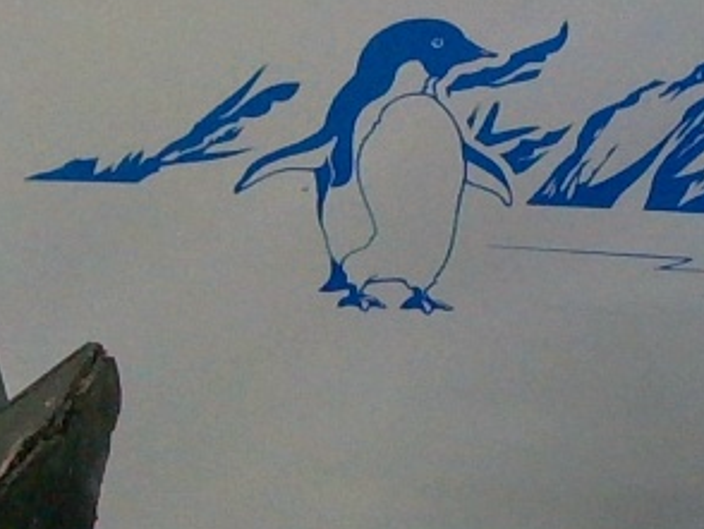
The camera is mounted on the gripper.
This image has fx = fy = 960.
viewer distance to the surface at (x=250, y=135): 0.364 meters
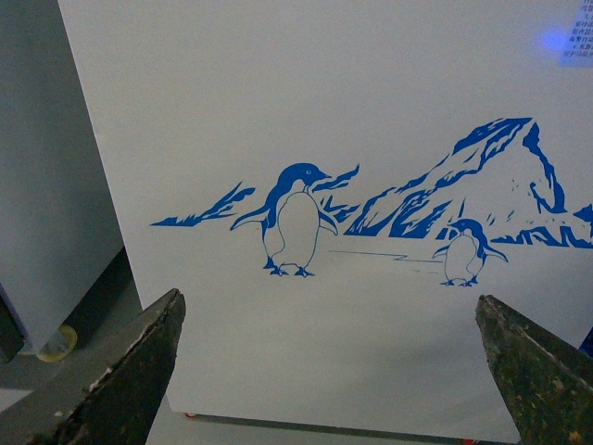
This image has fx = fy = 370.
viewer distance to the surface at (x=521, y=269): 0.374 meters
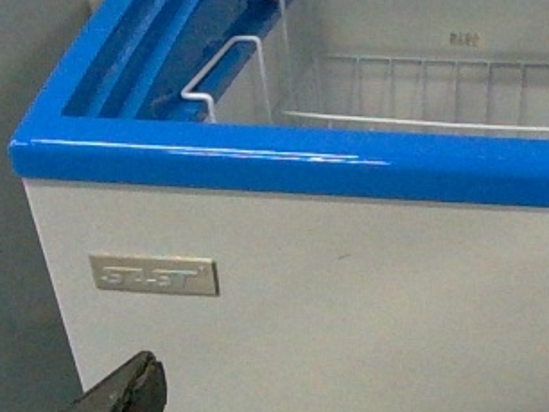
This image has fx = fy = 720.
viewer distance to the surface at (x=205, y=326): 0.420 meters
